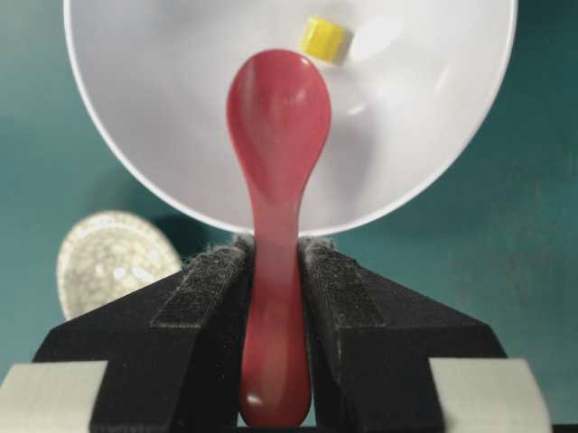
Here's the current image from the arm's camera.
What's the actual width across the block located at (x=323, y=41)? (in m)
0.021 m

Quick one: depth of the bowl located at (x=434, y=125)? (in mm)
220 mm

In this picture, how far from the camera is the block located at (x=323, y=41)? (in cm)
24.2 cm

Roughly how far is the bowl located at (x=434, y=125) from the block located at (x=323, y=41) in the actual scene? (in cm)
6.0 cm

